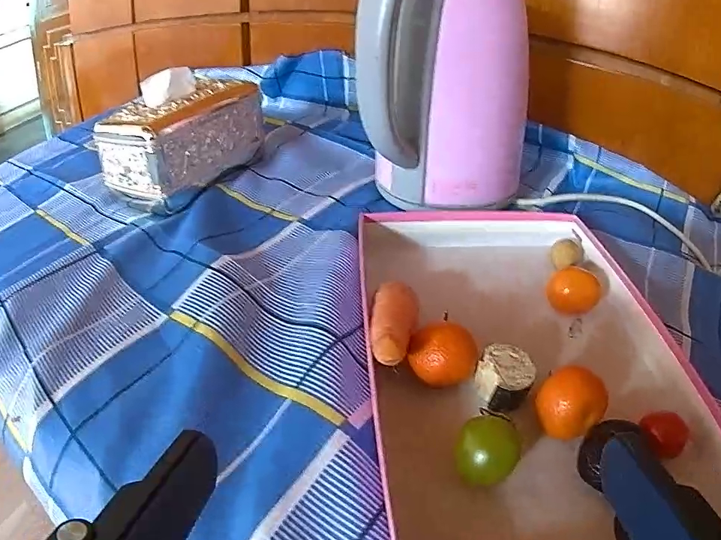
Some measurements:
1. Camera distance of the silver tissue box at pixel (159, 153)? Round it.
The depth of the silver tissue box at pixel (159, 153) is 0.37 meters.
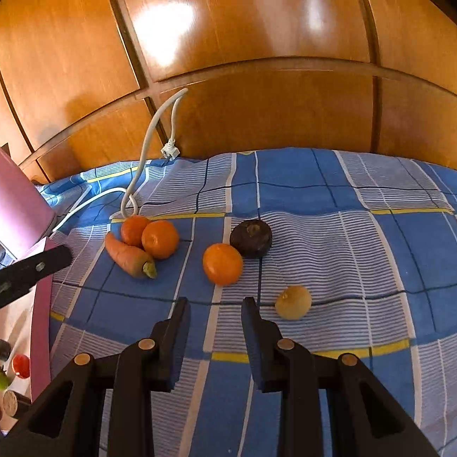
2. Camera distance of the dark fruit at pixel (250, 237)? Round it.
The depth of the dark fruit at pixel (250, 237) is 0.20 meters.
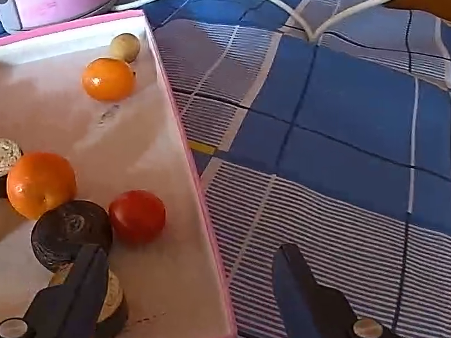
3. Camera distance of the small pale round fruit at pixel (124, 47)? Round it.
The depth of the small pale round fruit at pixel (124, 47) is 0.32 meters.
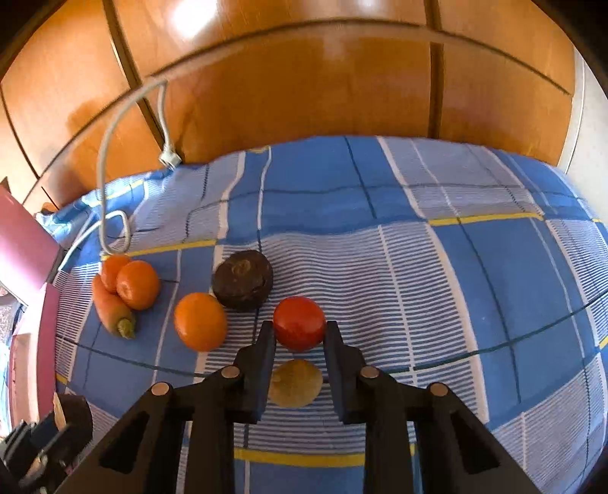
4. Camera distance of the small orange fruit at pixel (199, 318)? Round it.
The depth of the small orange fruit at pixel (199, 318) is 0.13 meters.
